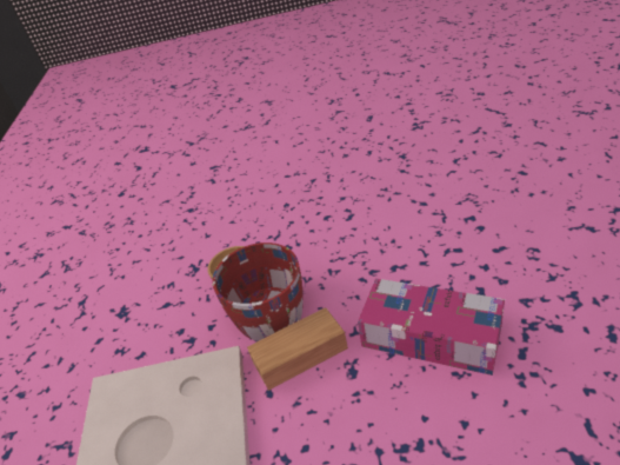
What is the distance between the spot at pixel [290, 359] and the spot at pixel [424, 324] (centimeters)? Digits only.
11.0
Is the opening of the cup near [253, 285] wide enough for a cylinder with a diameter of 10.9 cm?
No.
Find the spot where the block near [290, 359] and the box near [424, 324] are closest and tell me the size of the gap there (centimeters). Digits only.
1.2
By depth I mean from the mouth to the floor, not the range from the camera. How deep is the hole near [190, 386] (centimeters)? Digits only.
0.5
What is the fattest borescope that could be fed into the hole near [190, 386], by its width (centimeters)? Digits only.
2.0
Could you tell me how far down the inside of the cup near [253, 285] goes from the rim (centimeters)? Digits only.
5.2
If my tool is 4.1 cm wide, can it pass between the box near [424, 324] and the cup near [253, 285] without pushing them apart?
Yes.
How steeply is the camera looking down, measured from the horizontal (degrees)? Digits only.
39
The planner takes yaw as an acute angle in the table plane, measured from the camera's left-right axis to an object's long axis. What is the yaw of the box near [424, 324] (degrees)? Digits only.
22
